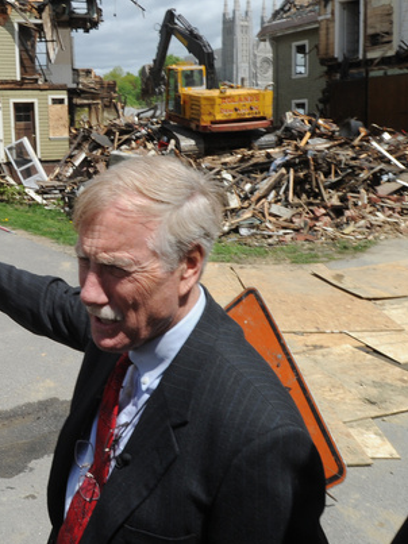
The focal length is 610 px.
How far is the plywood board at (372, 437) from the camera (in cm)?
440.2
